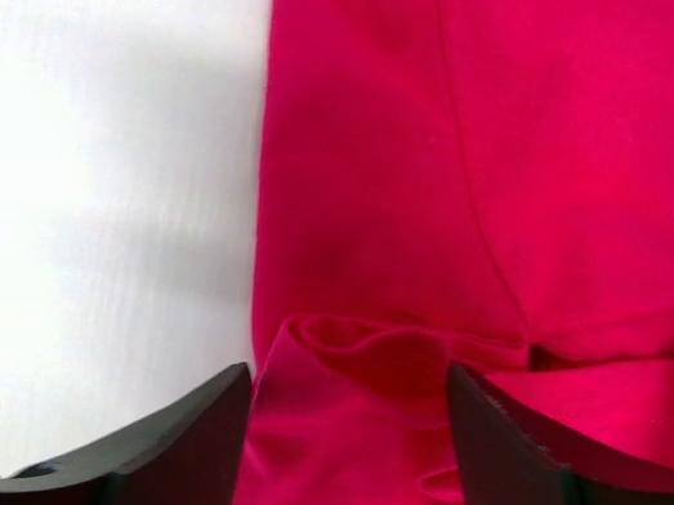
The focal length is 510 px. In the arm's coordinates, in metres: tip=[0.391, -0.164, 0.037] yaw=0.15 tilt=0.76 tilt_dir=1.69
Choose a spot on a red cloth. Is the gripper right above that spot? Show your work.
Red cloth: at (518, 166)
Going straight down, the gripper lands at: (332, 372)
Gap right in the picture ≈ 0.060 m
Gap up in the picture ≈ 0.063 m
Picture right, in the arm's axes = (cos(yaw), sin(yaw)) = (cos(0.15), sin(0.15)) = (0.989, 0.149)
Picture up, in the arm's axes = (-sin(yaw), cos(yaw)) = (-0.149, 0.989)
Move = gap right × picture right + gap up × picture up = 0.060 × (0.989, 0.149) + 0.063 × (-0.149, 0.989) = (0.050, 0.071) m
Goal = tip + move = (0.391, -0.164) + (0.050, 0.071) = (0.441, -0.093) m
Length of the move = √(0.050² + 0.071²) = 0.087 m
Lined up (within 0.02 m)? 0.087 ≥ 0.02, so no
